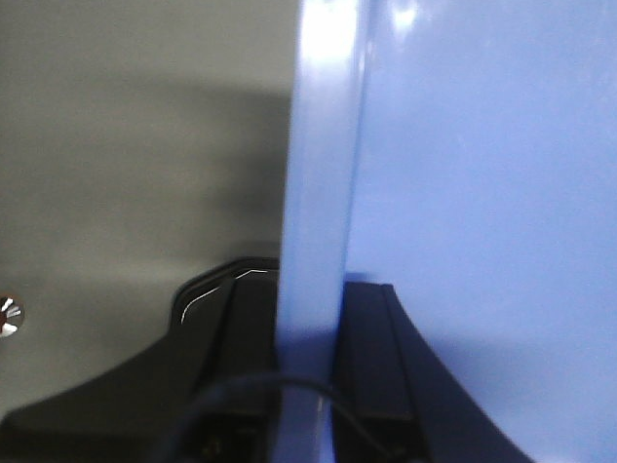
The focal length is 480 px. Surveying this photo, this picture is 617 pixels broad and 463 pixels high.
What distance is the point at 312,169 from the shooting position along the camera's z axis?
8.7 cm

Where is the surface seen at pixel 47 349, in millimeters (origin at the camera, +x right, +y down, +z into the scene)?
(-518, 233, 961)

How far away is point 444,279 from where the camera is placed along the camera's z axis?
0.435ft

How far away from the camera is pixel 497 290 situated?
137 millimetres

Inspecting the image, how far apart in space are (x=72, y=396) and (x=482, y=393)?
0.406 ft

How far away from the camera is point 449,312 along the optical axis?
0.449ft

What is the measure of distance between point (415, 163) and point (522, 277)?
0.155 feet

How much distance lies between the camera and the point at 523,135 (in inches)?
4.83

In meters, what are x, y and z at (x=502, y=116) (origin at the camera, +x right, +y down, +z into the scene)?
(0.048, -0.029, 0.120)

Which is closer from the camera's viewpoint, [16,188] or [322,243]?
[322,243]

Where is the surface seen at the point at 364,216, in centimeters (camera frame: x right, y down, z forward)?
(1.6, -0.4, 13.6)

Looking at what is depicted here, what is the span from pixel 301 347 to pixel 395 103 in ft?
0.21

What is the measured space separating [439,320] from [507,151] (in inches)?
1.94

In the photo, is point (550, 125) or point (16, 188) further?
point (16, 188)

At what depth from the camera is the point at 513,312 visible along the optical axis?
0.14m

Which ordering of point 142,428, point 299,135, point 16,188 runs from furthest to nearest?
point 16,188
point 299,135
point 142,428

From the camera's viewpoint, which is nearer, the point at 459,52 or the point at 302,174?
the point at 302,174

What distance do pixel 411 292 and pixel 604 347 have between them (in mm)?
78

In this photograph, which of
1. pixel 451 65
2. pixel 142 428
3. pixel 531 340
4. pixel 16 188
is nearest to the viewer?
pixel 142 428

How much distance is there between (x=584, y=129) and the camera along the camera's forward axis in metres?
0.13

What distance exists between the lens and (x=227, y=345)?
0.289 ft

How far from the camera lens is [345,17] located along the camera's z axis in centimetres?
7.9
